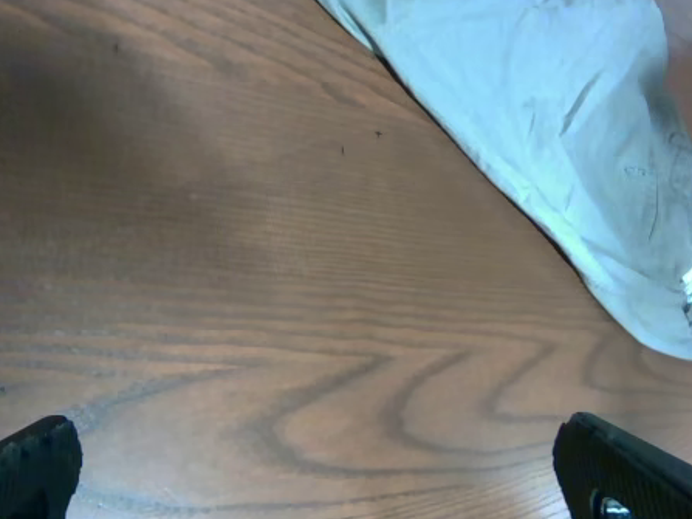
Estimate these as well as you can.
What distance separates the point at (398, 70) from the camera?

39.0 cm

What distance separates the point at (321, 216) from the camera?

33.3 cm

What distance separates the point at (541, 93) from the camera?

48.1 cm

What distance separates the point at (565, 340) from the camera?

46.7 cm

